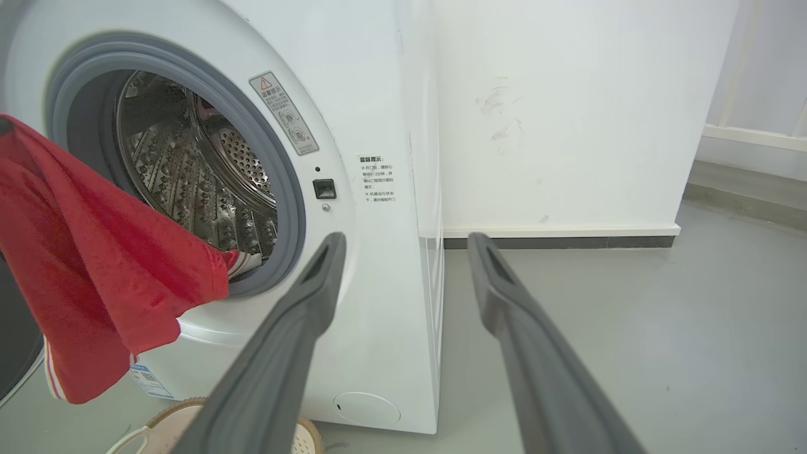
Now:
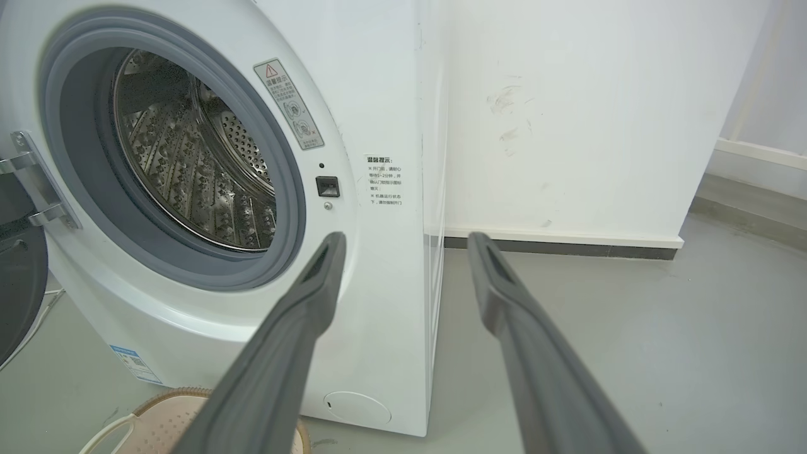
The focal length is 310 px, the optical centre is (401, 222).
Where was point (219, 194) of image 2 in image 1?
[221, 209]
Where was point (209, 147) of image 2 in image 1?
[209, 164]
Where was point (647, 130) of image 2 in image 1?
[634, 121]
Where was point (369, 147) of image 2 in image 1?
[361, 148]
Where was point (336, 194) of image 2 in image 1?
[333, 195]
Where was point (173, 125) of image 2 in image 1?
[173, 144]
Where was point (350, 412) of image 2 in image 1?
[360, 414]
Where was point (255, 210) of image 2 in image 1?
[257, 222]
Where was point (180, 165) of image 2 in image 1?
[182, 182]
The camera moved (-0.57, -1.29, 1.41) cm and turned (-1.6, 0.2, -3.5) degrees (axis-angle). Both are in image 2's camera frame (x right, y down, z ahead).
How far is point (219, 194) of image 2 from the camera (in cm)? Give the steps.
Match in image 1: (221, 209)
Lens distortion: small
Without the rotation = (221, 209) rotated by (1.6, -0.2, 3.5) degrees = (221, 189)
Disparity in y = 189 - 194 = -5 px, too small to triangulate
Depth by eye ≈ 71.1 cm
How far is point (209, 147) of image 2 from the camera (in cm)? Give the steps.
Match in image 1: (209, 164)
Lens distortion: small
Without the rotation = (209, 164) rotated by (1.6, -0.2, 3.5) degrees = (211, 143)
Disparity in y = 143 - 147 = -4 px, too small to triangulate
Depth by eye ≈ 72.1 cm
